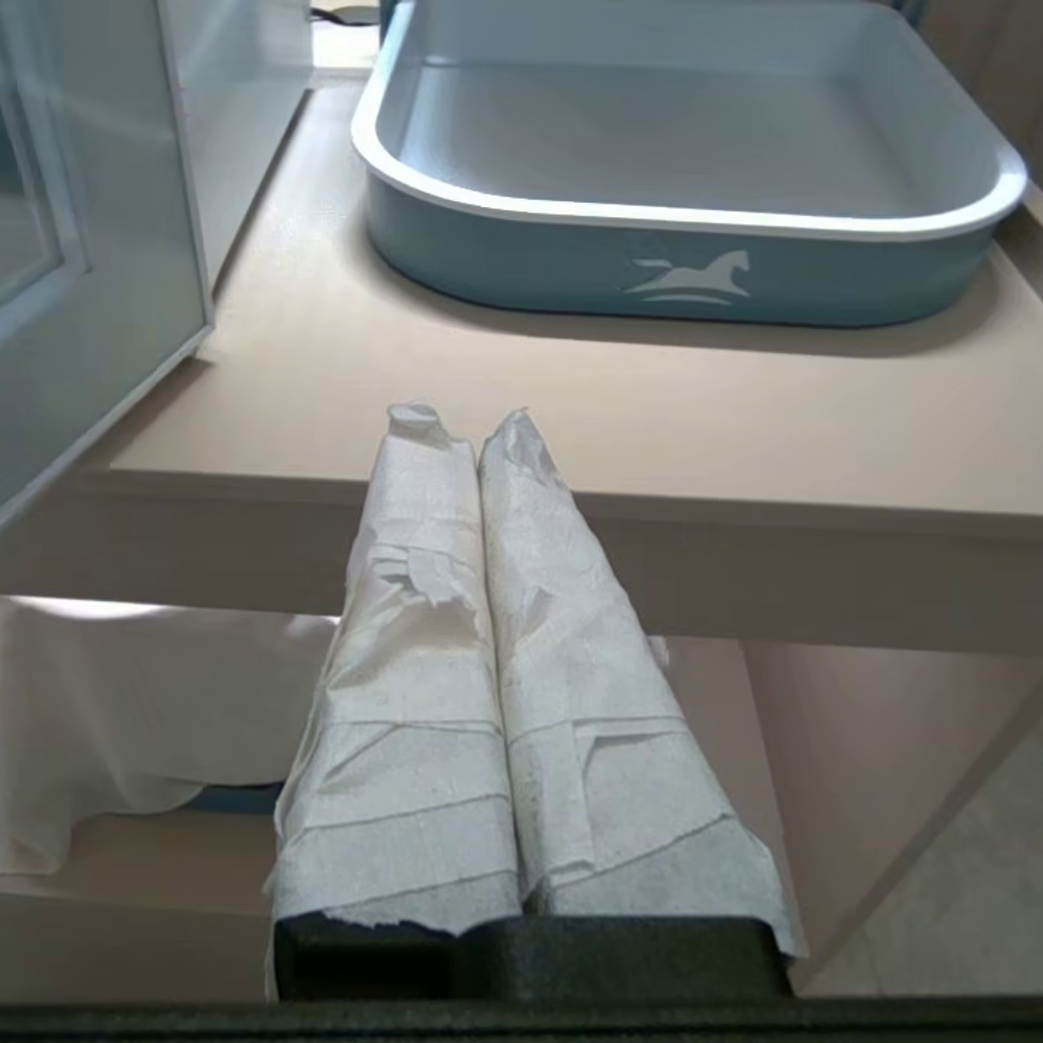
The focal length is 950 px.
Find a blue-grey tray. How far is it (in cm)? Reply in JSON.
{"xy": [694, 174], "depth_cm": 59.5}
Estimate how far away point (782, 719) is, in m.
0.83
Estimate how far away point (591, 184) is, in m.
0.58
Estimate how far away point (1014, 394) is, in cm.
44.2
